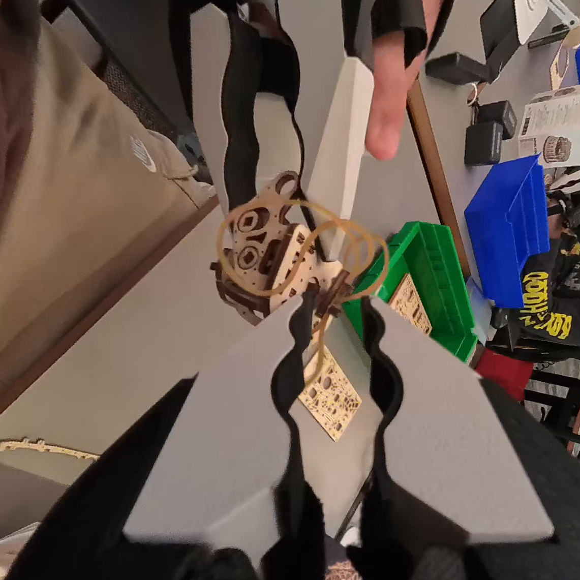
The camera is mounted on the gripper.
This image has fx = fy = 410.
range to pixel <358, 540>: 74.4 cm
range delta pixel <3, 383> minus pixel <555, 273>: -83.9 cm
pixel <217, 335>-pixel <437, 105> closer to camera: Pixel <217, 335>
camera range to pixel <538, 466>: 6.5 cm
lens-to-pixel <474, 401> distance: 8.1 cm
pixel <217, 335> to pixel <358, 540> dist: 54.7 cm
